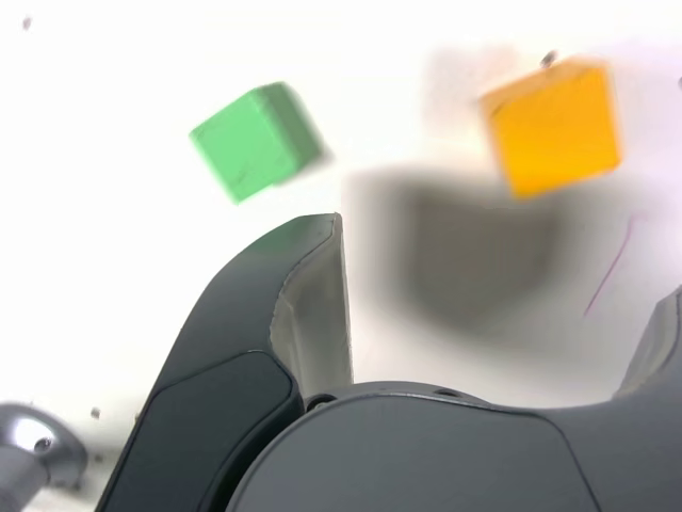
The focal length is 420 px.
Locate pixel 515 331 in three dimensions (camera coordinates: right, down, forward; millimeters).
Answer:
(106, 45, 249)

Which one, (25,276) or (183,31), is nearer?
(183,31)

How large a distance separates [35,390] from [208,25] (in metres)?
0.357

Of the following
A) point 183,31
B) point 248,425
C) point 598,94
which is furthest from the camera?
point 183,31

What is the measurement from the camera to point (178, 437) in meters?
0.062

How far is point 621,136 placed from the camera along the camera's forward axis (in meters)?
0.190

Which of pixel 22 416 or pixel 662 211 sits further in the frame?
pixel 22 416

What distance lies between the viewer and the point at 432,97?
7.83 inches

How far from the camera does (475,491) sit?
4.9 cm

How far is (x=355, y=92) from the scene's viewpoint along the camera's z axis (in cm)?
20.5

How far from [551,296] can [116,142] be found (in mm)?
266

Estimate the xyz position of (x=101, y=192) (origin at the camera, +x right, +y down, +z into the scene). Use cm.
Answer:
(-14.9, -4.0, 26.1)

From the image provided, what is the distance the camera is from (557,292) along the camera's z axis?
232mm

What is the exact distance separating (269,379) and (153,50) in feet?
0.692

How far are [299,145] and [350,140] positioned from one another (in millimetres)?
34

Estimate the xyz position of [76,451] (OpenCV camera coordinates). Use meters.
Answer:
(-0.248, 0.185, 0.391)

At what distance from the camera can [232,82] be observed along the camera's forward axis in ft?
0.702

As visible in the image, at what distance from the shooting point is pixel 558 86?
0.497 ft

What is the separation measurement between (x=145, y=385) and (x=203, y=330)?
305mm

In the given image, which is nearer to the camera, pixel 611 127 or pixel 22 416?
pixel 611 127

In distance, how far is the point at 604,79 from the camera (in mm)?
148

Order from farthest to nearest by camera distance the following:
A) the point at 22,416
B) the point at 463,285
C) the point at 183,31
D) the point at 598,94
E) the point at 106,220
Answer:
the point at 22,416 > the point at 106,220 > the point at 463,285 > the point at 183,31 > the point at 598,94
